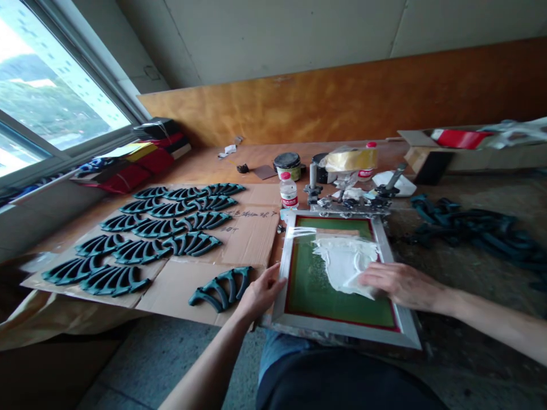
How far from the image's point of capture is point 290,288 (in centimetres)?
41.2

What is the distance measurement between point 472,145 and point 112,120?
7.838 ft

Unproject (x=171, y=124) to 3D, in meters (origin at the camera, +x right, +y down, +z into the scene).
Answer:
(-0.740, -0.769, 1.221)

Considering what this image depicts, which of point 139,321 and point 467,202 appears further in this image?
point 139,321

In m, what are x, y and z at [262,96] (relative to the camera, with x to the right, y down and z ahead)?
(-0.062, -0.841, 0.981)

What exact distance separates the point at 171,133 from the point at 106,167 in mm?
564

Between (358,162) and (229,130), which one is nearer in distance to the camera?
(358,162)

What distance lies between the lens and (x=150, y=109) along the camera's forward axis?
120.4 cm

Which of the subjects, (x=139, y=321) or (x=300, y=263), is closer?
(x=300, y=263)

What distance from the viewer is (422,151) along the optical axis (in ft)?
2.54

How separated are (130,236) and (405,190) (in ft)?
3.65

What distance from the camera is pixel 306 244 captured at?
1.611 ft

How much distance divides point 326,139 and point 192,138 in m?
1.04

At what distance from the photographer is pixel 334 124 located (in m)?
1.09

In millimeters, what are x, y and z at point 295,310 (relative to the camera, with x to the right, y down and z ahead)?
(46, 289, 373)

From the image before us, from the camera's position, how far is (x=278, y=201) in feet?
2.53

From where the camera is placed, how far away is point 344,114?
1019 millimetres

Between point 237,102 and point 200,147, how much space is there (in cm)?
58.9

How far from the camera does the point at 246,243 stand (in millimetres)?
623

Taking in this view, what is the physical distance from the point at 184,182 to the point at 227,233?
0.61m

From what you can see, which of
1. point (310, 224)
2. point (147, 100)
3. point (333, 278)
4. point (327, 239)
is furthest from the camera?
point (147, 100)

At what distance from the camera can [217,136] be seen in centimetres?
131.6

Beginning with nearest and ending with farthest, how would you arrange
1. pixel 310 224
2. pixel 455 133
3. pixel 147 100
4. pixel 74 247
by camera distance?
1. pixel 310 224
2. pixel 455 133
3. pixel 74 247
4. pixel 147 100
